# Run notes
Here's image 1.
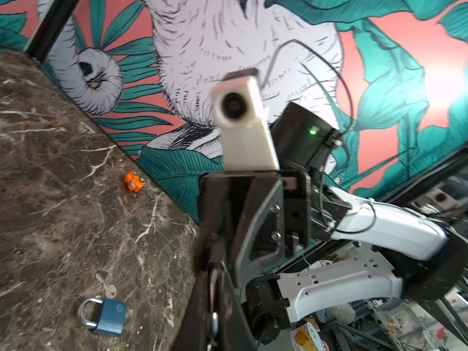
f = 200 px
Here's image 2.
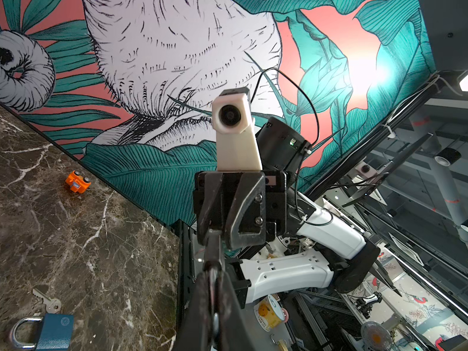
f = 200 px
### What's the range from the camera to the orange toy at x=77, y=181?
38.5cm

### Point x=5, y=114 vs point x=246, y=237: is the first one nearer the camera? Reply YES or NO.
NO

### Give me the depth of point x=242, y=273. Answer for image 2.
40.3cm

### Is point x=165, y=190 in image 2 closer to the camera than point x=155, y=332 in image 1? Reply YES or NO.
NO

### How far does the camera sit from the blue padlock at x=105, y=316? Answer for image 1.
24.9cm

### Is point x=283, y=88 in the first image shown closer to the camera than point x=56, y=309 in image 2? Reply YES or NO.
NO

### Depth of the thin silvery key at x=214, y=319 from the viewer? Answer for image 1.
6.8cm

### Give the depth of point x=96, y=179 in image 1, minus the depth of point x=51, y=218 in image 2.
7.2cm

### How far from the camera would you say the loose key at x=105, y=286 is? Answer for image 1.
28.3cm

